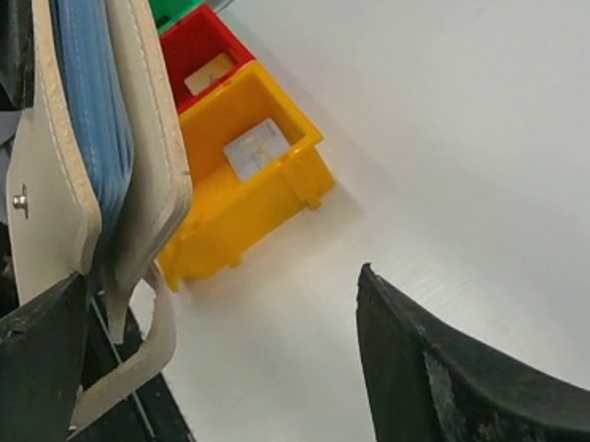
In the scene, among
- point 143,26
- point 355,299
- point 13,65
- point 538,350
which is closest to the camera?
point 143,26

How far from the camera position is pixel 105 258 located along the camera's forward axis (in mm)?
133

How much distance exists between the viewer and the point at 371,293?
0.13 m

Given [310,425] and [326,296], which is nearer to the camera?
[310,425]

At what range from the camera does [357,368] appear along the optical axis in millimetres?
474

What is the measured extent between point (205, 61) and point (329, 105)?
5.95 inches

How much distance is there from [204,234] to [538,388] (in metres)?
0.43

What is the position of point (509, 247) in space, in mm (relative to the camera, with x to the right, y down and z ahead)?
(159, 19, 478)

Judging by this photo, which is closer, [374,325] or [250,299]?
[374,325]

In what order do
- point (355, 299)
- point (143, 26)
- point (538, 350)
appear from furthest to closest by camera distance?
point (355, 299) > point (538, 350) > point (143, 26)

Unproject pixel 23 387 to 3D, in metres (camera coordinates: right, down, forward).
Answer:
(-0.046, 0.028, 0.102)

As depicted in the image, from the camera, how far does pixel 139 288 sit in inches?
22.91

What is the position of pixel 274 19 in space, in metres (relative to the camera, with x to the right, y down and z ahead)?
(-0.024, -0.228, 0.702)

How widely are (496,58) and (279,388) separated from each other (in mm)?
344

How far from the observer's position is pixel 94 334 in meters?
0.57

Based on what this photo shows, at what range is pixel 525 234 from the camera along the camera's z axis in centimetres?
47.8

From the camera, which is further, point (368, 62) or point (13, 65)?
point (368, 62)

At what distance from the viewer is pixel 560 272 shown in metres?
0.46

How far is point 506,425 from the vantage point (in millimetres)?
67

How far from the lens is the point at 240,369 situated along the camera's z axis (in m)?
0.51

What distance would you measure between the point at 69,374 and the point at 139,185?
4.3cm

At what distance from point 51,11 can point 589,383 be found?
1.329ft

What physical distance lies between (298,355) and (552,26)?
363 millimetres
